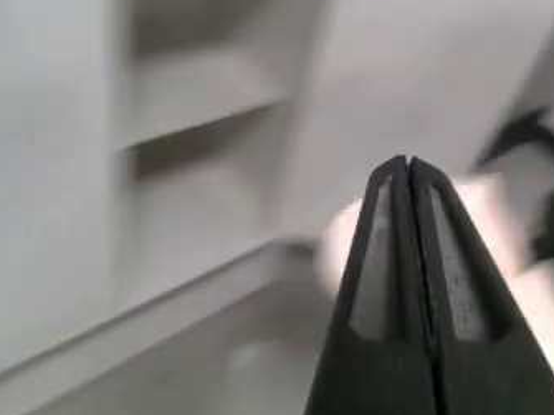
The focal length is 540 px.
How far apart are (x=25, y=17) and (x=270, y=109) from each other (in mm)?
224

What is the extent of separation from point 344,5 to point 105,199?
0.788 feet

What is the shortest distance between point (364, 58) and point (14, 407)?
0.43 m

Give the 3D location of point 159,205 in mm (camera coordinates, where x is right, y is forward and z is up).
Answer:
(-107, 518, 2)

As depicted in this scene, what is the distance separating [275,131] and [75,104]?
18.8 cm

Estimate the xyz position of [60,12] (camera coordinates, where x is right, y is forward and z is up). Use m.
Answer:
(-0.123, 0.325, 0.112)

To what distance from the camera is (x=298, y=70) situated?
47.0 centimetres

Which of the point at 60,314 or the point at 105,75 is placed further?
the point at 60,314

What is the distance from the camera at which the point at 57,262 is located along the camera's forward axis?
0.43m

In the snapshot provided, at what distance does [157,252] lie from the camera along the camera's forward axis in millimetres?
509

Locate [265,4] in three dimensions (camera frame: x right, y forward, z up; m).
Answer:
(-0.010, 0.451, 0.170)

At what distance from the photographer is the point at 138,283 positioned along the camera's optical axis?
50.6cm

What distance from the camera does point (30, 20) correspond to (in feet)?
1.04

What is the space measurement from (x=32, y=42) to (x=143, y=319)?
31.0 centimetres

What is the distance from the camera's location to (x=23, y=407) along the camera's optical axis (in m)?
0.50

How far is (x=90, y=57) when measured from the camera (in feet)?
1.16

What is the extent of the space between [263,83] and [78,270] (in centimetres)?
21.5

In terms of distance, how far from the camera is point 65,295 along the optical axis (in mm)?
454

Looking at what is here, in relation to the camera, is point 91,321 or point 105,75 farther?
point 91,321

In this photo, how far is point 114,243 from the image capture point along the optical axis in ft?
1.50
